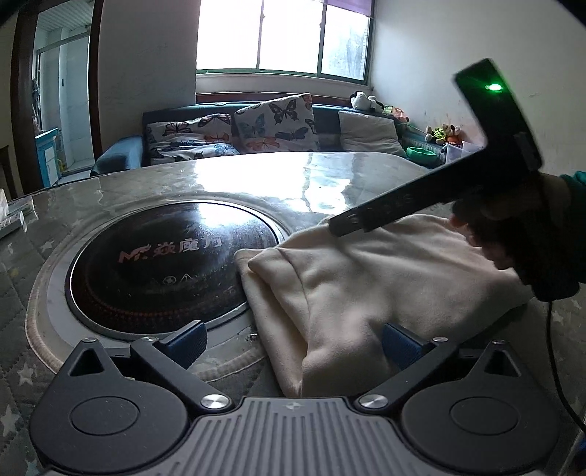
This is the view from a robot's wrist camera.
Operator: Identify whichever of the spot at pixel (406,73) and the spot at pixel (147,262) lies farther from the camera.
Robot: spot at pixel (406,73)
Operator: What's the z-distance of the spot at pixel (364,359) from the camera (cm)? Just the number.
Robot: 12.5
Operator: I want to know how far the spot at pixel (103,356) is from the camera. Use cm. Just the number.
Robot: 7.0
